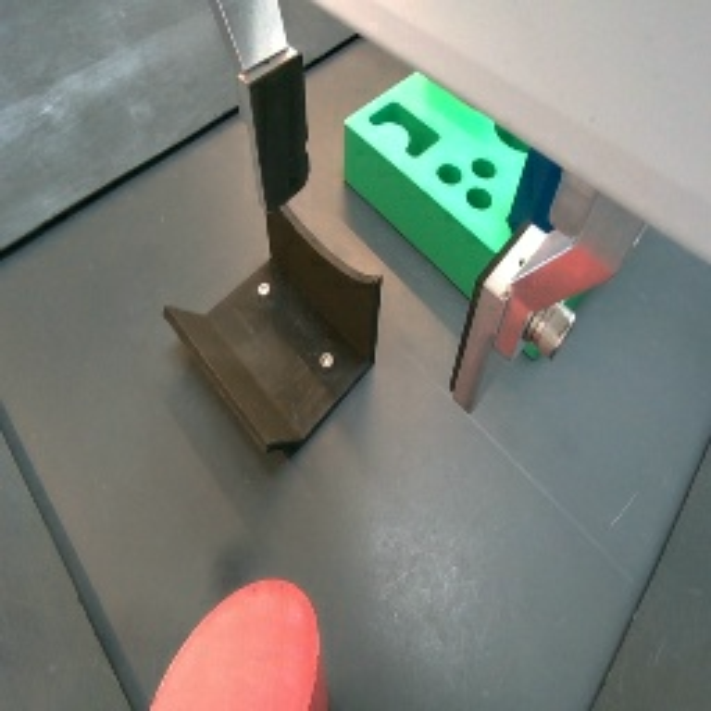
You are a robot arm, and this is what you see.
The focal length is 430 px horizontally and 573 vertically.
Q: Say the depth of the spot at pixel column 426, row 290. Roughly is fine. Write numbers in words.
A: thirty-eight centimetres
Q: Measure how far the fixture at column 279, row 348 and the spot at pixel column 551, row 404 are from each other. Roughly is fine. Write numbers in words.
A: twenty-one centimetres
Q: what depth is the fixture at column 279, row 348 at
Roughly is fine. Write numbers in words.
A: thirty-four centimetres
